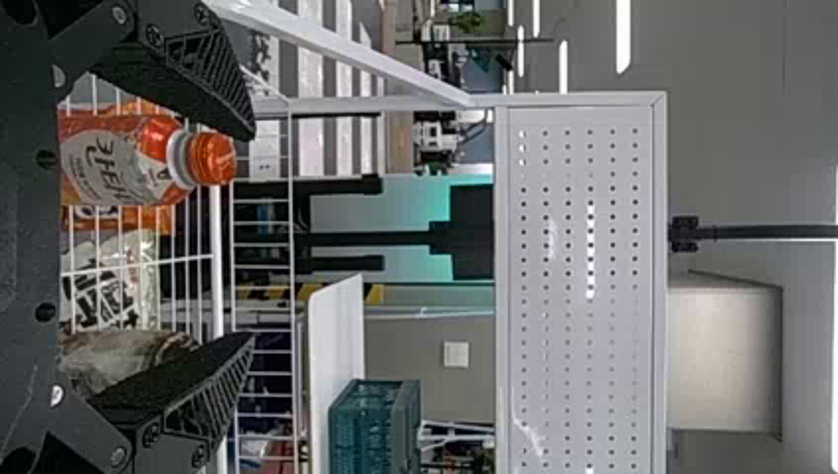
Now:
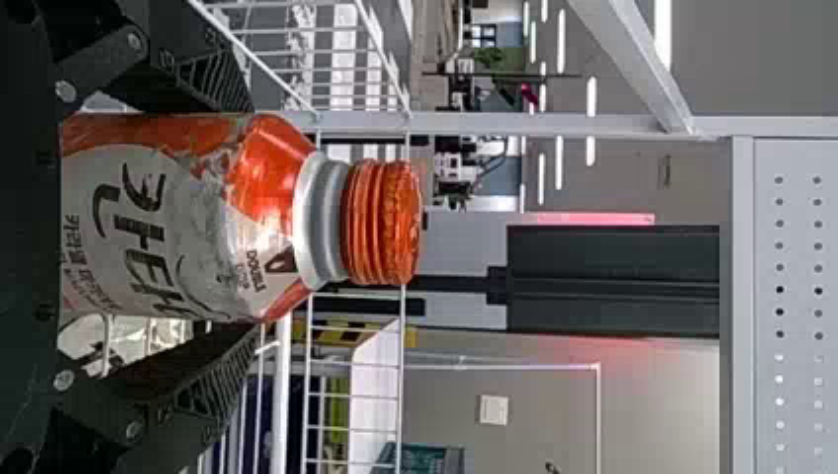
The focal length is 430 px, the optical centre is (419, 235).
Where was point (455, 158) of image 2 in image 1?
[434, 127]
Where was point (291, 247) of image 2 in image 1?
[167, 168]
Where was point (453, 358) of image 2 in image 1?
[416, 309]
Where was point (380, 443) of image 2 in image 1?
[343, 379]
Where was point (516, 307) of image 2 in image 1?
[458, 256]
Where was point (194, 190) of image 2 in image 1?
[125, 146]
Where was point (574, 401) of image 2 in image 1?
hidden
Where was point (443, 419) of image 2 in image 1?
[411, 365]
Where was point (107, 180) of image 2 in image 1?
[90, 144]
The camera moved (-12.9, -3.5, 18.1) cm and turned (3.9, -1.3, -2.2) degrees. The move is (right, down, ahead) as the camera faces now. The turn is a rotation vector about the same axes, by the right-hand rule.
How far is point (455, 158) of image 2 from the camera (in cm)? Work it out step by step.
Match in image 1: (434, 127)
Lens distortion: small
With the camera's turn undone = (434, 127) rotated by (-3.9, 1.3, 2.2) degrees = (447, 158)
Parallax in x = 447 − 455 = -8 px, too small to triangulate
Depth ≈ 781.8 cm
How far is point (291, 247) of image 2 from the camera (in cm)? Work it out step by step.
Match in image 1: (167, 168)
Lens distortion: small
With the camera's turn undone = (167, 168) rotated by (-3.9, 1.3, 2.2) degrees = (184, 189)
Parallax in x = 184 − 291 = -107 px
Pixels from centre = 184 − 419 = -235 px
Depth = (focal length × move right − pixels from centre × move ahead) / parallax = (430 × (-12.9) − (-235) × 18.1) / (-107) = (-5547 − (-4253.5)) / (-107) = -1293.5 / (-107) = 12.1 cm
